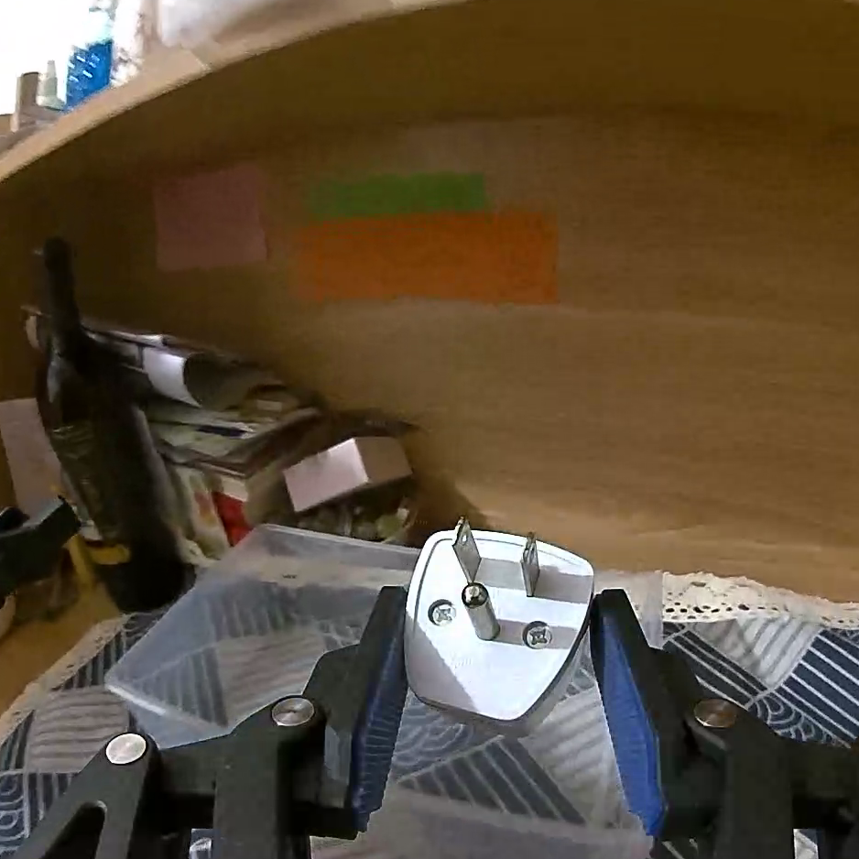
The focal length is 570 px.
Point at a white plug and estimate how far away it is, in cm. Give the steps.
Position in the image: (495, 603)
Opposite edges: (407, 602), (576, 650)
Size in the image = sqrt((576 - 407)^2 + (650 - 602)^2) = 176 px
Physical size ≈ 3.6 cm
Depth = focal length * physical size / size in the image = 570 * 3.6 / 176 = 11.7 cm
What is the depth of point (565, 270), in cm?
35.6
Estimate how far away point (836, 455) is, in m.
0.345
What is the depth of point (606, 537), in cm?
43.1
